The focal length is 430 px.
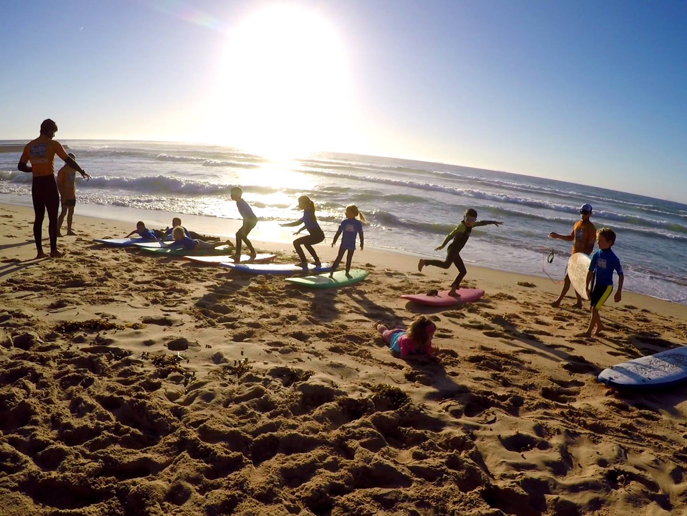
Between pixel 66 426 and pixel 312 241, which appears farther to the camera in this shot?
pixel 312 241

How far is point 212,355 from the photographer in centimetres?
474

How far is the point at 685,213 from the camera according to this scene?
41303mm

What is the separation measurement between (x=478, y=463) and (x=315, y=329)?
2944 mm

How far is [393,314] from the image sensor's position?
265 inches

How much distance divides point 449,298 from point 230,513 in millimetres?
5420

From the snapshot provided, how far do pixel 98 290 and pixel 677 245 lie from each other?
23.8 meters

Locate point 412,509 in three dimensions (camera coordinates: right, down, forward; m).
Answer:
(0.45, 1.63, 2.77)

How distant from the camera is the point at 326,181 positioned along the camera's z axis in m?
30.2

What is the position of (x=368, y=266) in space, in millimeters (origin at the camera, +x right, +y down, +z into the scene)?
(601, 202, 10076)

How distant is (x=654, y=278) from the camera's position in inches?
481

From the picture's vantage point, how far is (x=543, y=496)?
294cm

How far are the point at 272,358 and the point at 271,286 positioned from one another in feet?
9.59

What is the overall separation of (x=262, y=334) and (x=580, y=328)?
502cm

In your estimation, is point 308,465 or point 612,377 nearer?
point 308,465

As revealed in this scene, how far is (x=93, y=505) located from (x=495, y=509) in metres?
2.49

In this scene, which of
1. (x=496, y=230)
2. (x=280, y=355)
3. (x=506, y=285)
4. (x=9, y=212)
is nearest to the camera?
(x=280, y=355)

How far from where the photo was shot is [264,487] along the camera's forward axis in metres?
2.90

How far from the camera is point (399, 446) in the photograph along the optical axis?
3.43 m

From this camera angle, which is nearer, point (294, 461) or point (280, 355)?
point (294, 461)

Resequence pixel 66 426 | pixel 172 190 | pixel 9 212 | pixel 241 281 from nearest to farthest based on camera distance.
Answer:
pixel 66 426
pixel 241 281
pixel 9 212
pixel 172 190

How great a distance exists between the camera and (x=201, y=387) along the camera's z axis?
13.3 ft

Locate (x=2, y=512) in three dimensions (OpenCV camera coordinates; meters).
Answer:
(-1.94, 1.46, 2.69)
